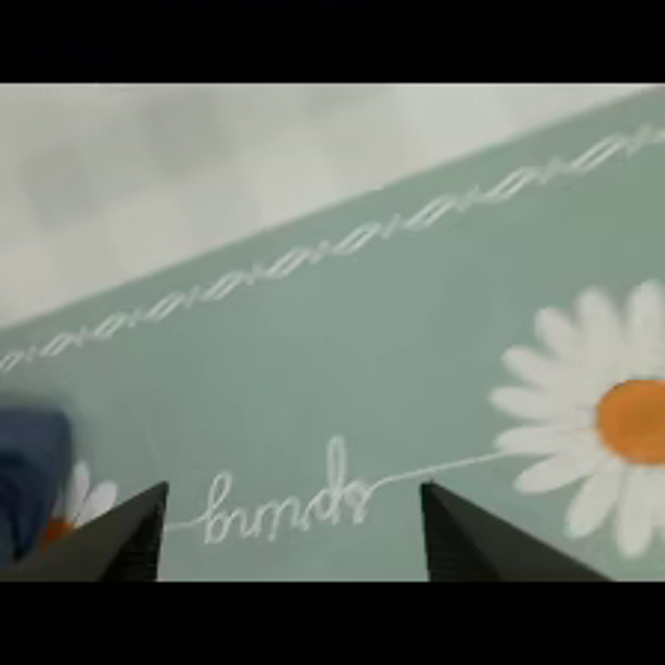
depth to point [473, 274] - 12.2 inches.
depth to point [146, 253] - 14.4 inches.
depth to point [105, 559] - 5.7 inches.
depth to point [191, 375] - 14.4 inches.
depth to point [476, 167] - 12.1 inches.
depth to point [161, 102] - 13.8 inches.
